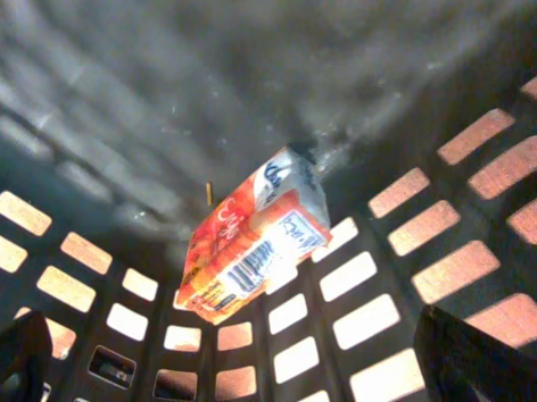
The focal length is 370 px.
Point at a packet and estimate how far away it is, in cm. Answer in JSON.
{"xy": [261, 233], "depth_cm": 14.7}
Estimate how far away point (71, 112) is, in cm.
17.3
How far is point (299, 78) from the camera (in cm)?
16.2
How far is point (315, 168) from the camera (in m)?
0.181
